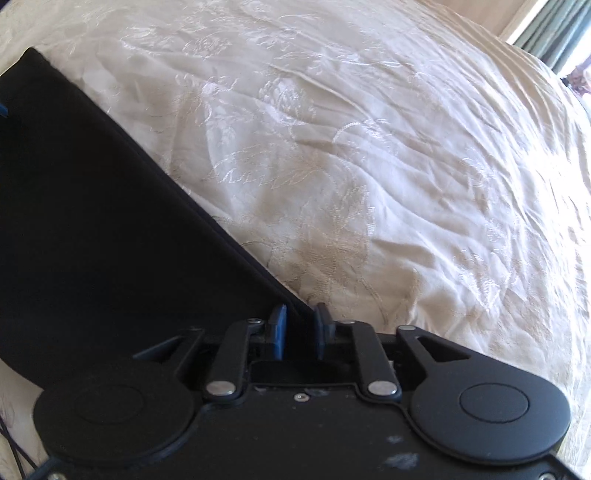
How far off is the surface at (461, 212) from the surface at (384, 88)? 16.0 cm
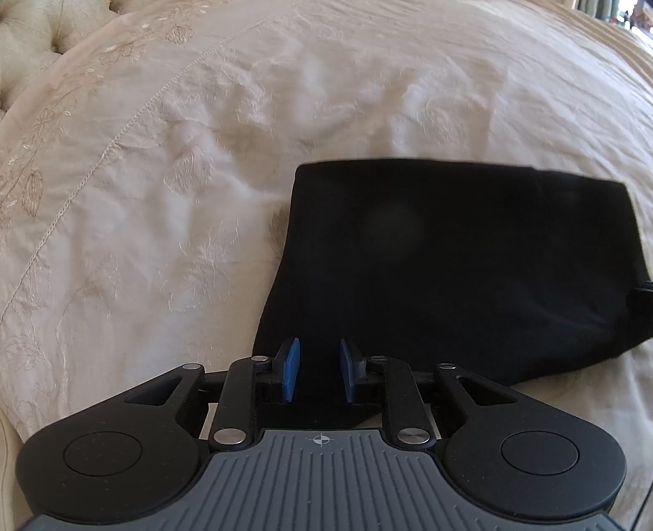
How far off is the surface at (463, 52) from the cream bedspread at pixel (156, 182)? 43.3 cm
